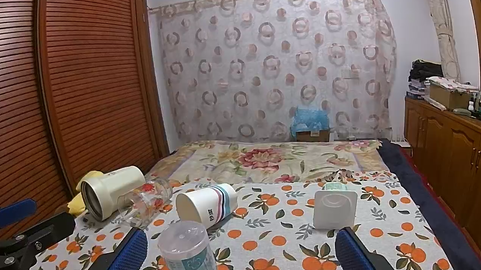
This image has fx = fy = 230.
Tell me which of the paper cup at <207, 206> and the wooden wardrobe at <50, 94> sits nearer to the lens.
paper cup
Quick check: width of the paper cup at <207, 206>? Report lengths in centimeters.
6
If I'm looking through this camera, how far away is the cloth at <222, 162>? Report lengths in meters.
1.37
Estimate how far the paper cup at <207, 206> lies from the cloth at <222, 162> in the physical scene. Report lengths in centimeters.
104
